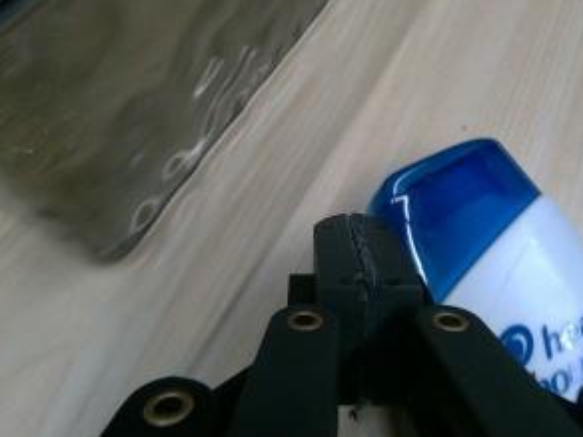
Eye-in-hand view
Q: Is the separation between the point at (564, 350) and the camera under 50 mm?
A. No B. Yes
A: A.
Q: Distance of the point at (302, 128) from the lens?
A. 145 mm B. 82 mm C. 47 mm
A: A.
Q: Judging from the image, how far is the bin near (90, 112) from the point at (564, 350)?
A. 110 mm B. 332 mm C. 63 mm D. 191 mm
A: A.
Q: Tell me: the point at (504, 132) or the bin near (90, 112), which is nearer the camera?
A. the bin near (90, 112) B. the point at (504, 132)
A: A.
